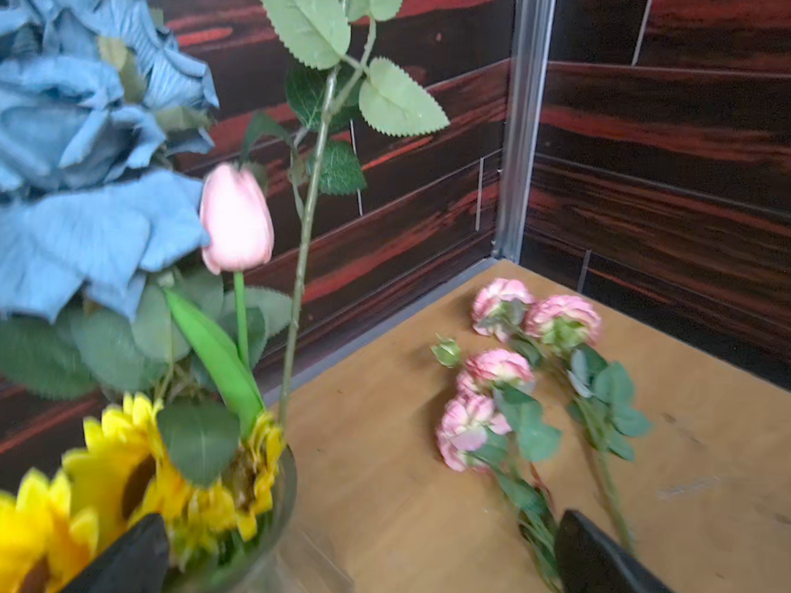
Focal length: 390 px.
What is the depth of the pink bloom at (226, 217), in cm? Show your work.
Real size ≈ 2.9 cm
Endpoints: (201, 219), (270, 215)
Size in the image = √((270 - 201)² + (219 - 215)²) = 69 px
Depth = focal length × real size / size in the image = 390 × 2.9 / 69 = 16.4 cm
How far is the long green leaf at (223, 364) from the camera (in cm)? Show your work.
Real size ≈ 6.4 cm
Endpoints: (185, 298), (255, 419)
Size in the image = √((255 - 185)² + (419 - 298)²) = 140 px
Depth = focal length × real size / size in the image = 390 × 6.4 / 140 = 17.8 cm
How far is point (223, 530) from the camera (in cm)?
16.8
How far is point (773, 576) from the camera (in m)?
0.287
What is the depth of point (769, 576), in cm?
28.7
